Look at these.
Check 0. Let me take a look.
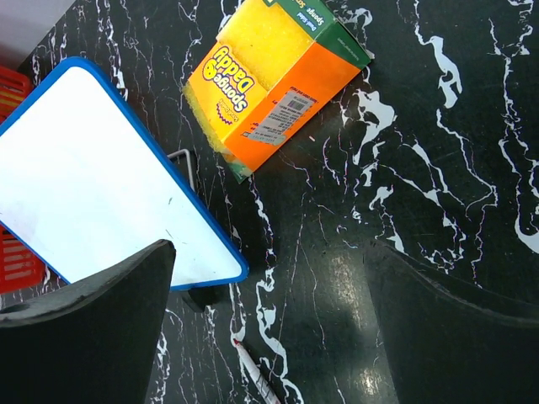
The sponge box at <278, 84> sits 9 in from the camera.
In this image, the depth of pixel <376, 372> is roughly 10 in.
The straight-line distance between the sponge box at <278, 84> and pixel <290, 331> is 8 in.
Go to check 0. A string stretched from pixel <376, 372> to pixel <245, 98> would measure 9 in.
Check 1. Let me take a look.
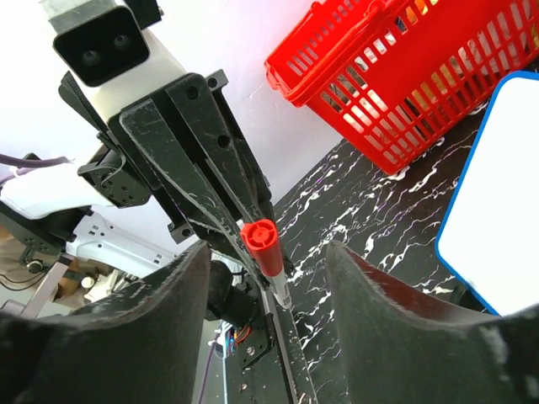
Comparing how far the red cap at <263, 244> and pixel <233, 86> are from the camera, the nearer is the red cap at <263, 244>.
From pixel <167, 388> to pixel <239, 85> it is 27 in.
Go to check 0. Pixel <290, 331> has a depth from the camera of 12 in.
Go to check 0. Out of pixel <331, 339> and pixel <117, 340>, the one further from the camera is pixel <331, 339>.
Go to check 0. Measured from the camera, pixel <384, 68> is 10 in away.
